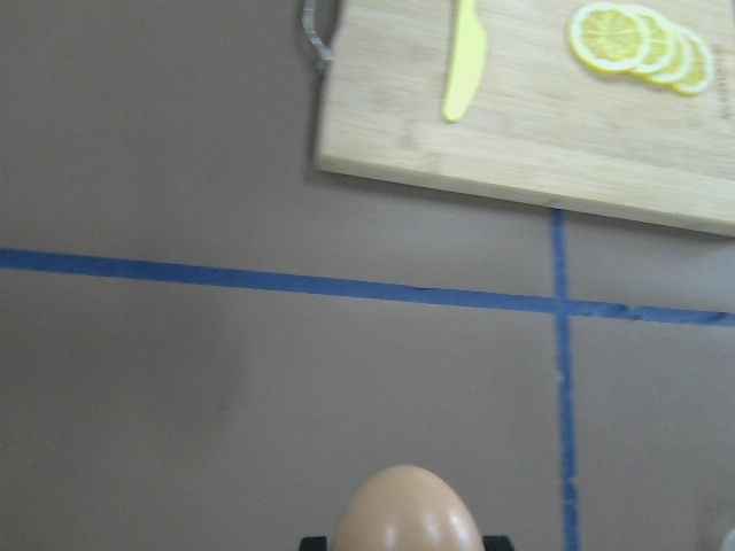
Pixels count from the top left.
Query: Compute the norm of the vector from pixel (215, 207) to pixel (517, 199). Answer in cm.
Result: Around 19 centimetres
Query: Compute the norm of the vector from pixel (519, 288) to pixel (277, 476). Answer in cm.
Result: Around 18 centimetres
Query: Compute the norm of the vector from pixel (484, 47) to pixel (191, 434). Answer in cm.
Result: Around 30 centimetres
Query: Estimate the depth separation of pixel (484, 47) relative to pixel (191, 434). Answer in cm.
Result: Around 9 centimetres
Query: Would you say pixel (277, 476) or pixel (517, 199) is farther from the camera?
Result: Pixel (517, 199)
